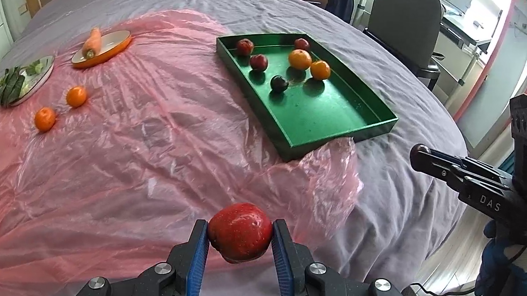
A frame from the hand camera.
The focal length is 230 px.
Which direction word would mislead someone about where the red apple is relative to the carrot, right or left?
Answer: Left
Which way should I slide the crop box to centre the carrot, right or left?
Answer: Left
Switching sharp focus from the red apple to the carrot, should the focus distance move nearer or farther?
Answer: Farther
